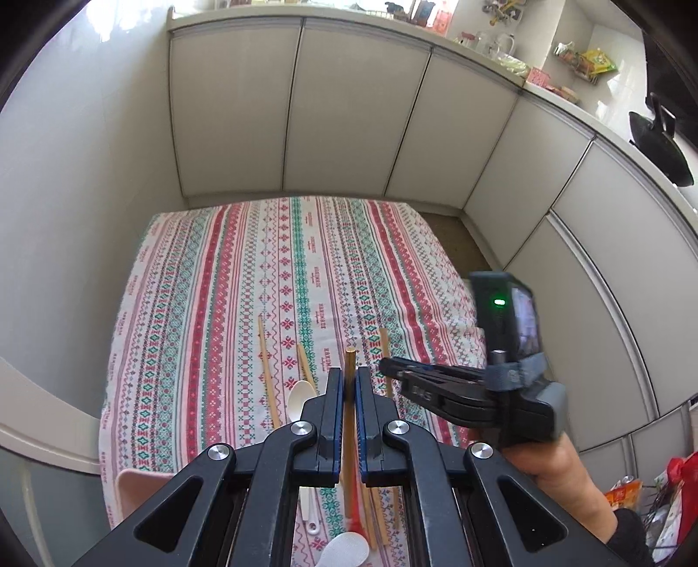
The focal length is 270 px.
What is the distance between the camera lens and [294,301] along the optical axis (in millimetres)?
378

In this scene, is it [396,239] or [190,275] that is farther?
[396,239]

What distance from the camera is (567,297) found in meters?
0.628

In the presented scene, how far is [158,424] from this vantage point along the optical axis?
0.234 meters

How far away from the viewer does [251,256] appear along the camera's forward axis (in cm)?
40.5

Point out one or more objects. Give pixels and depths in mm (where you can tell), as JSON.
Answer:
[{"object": "red-handled spoon", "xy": [353, 527], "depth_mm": 221}, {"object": "striped tablecloth", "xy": [283, 270], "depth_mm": 405}, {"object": "round-ended chopstick", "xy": [350, 418]}, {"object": "white spoon", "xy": [301, 399]}]

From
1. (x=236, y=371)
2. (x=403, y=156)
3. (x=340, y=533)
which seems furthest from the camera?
(x=403, y=156)

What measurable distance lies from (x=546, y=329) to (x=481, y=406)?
819 millimetres

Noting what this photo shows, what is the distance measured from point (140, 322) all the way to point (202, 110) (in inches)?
27.93

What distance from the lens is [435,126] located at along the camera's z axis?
0.763m

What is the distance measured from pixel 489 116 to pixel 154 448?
125.3cm

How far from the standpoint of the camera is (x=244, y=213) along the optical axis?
1.515 feet

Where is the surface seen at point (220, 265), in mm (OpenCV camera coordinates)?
(-205, -63, 385)

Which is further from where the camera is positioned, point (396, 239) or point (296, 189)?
point (296, 189)

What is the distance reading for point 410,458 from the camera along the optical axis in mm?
65

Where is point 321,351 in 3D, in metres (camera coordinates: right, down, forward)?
(-0.038, 0.059, 0.344)

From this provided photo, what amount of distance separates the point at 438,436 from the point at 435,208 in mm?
1038

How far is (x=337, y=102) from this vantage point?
659 millimetres
